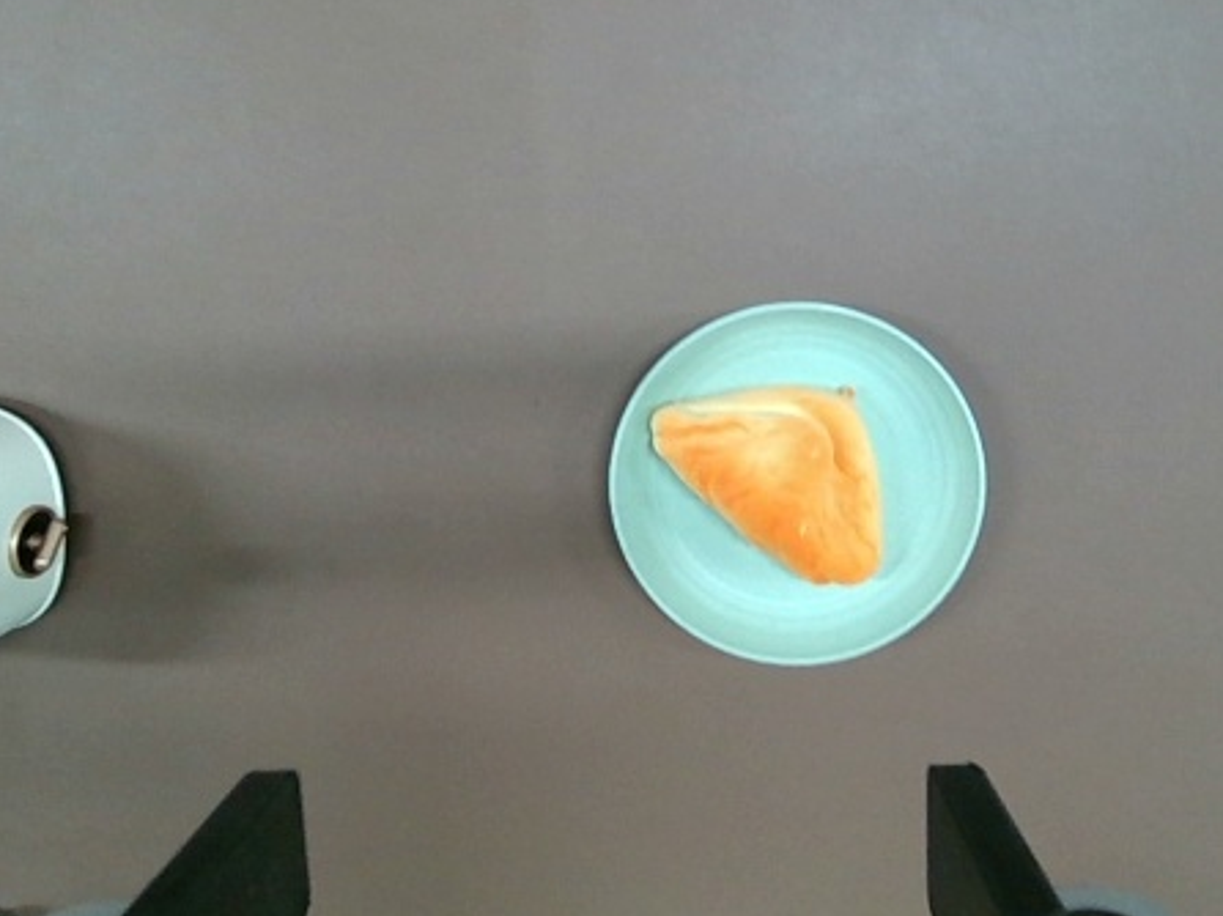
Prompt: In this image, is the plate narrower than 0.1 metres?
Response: No.

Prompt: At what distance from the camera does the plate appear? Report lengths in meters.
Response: 0.587 metres.

